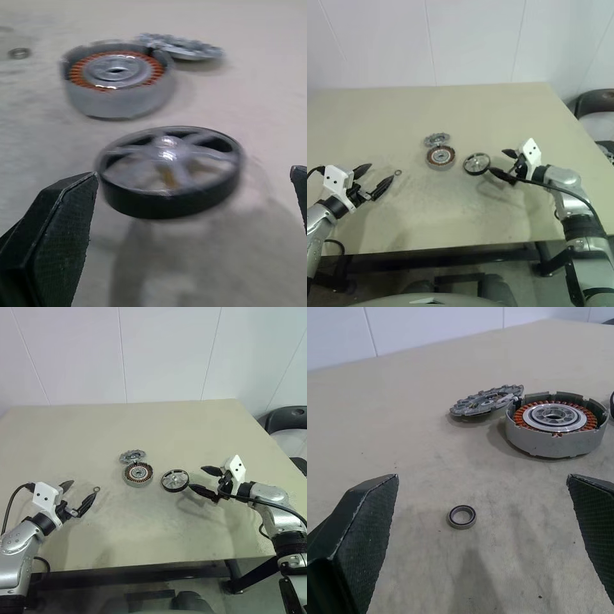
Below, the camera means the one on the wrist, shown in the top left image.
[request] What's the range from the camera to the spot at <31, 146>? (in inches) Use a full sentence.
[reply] The spot at <31, 146> lies at roughly 7.7 in from the camera.
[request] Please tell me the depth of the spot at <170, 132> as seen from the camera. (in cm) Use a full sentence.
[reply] The spot at <170, 132> is at a depth of 15.4 cm.
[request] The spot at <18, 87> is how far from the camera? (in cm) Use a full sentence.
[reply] Along the camera's viewing axis, the spot at <18, 87> is 26.6 cm out.
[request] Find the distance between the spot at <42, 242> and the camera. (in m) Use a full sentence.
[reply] Measured from the camera, the spot at <42, 242> is 0.064 m away.
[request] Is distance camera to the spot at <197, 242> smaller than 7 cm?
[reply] no
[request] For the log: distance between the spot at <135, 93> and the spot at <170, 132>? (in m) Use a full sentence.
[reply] The spot at <135, 93> and the spot at <170, 132> are 0.075 m apart.
